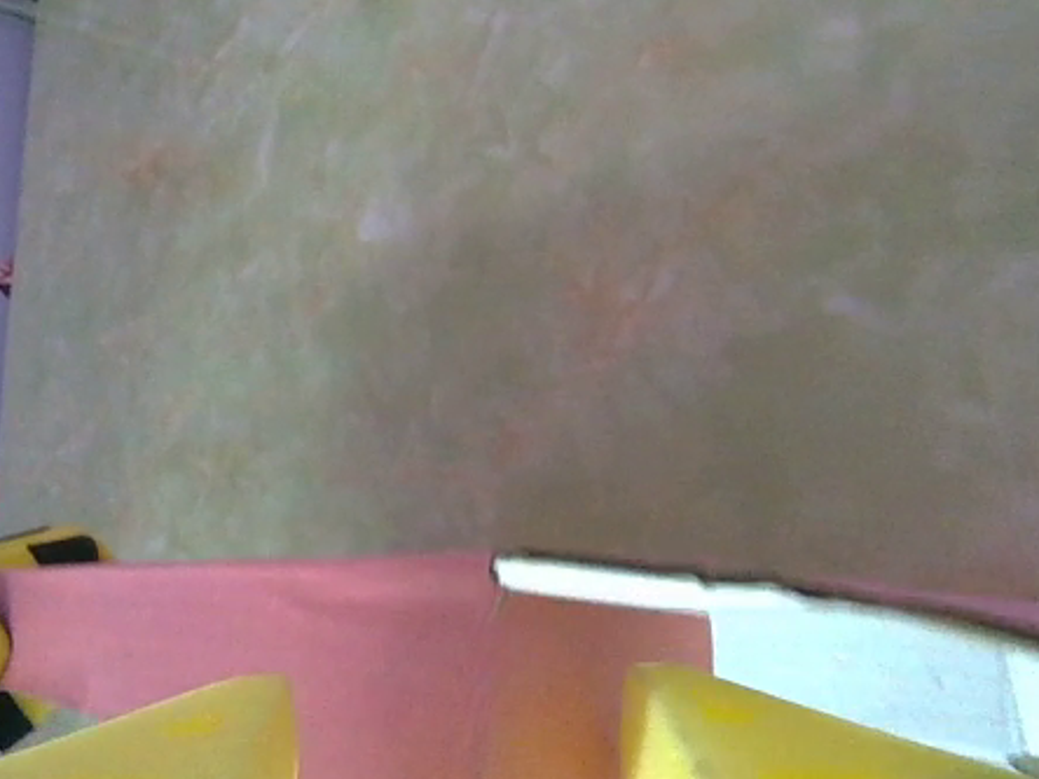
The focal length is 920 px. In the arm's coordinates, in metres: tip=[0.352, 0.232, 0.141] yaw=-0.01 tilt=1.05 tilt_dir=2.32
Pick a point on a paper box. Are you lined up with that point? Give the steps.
Paper box: pixel (345, 670)
Spot straight below the gripper: (479, 709)
Error right in the image ≈ -0.025 m
Error up in the image ≈ 0.003 m
Image right, in the arm's axes = (cos(yaw), sin(yaw)) = (cos(-0.01), sin(-0.01)) = (1.000, -0.010)
Image up, in the arm's axes = (-sin(yaw), cos(yaw)) = (0.010, 1.000)
Move = error right × image right + error up × image up = -0.025 × (1.000, -0.010) + 0.003 × (0.010, 1.000) = (-0.025, 0.003) m
Goal = tip + move = (0.352, 0.232) + (-0.025, 0.003) = (0.327, 0.235) m
Length of the move = √((-0.025)² + 0.003²) = 0.025 m
Lined up (within 0.02 m)? 0.025 ≥ 0.02, so no
